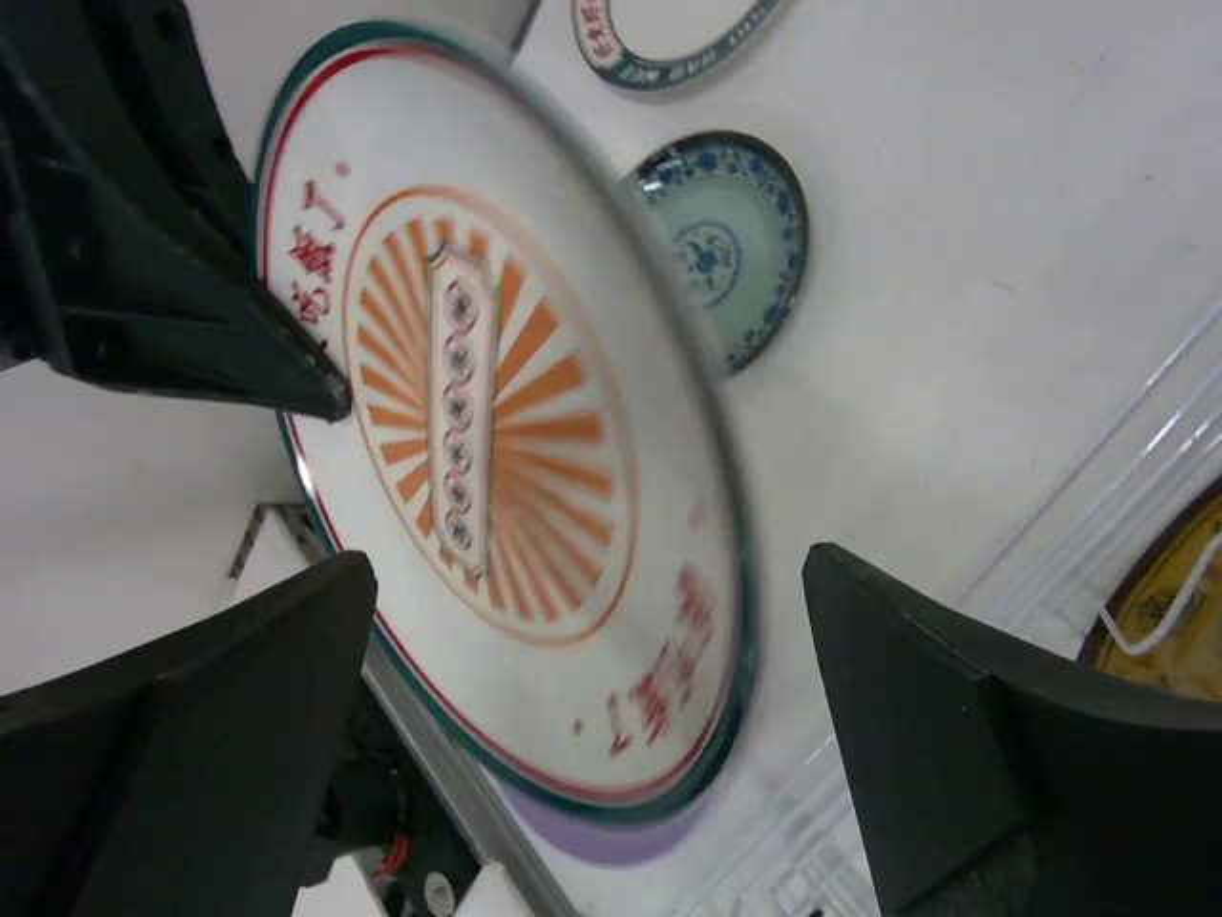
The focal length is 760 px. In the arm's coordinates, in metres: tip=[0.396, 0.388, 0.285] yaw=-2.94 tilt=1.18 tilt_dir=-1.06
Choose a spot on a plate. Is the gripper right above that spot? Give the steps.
Plate: at (497, 402)
Where the gripper would land: (600, 562)
Offset right in the image ≈ -0.021 m
Offset up in the image ≈ 0.036 m
Image right, in the arm's axes = (cos(yaw), sin(yaw)) = (cos(-2.94), sin(-2.94)) = (-0.980, -0.200)
Image up, in the arm's axes = (-sin(yaw), cos(yaw)) = (0.200, -0.980)
Move = offset right × image right + offset up × image up = -0.021 × (-0.980, -0.200) + 0.036 × (0.200, -0.980) = (0.028, -0.031) m
New position = tip + move = (0.396, 0.388) + (0.028, -0.031) = (0.424, 0.357) m
Length of the move = √(0.028² + (-0.031)²) = 0.042 m
Lined up (within 0.02 m)? 0.042 ≥ 0.02, so no
